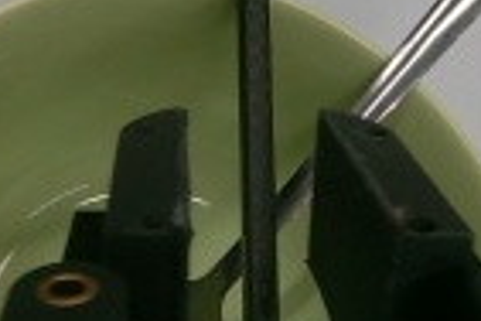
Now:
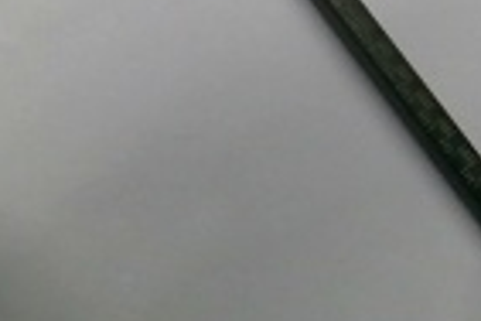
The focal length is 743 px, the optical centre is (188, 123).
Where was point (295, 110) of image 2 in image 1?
out of view
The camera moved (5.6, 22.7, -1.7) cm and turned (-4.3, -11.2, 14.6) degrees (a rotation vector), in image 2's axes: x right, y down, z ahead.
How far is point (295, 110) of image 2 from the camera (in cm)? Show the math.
Match in image 1: out of view, so can't triangulate
Depth by eye ~ 11.0 cm
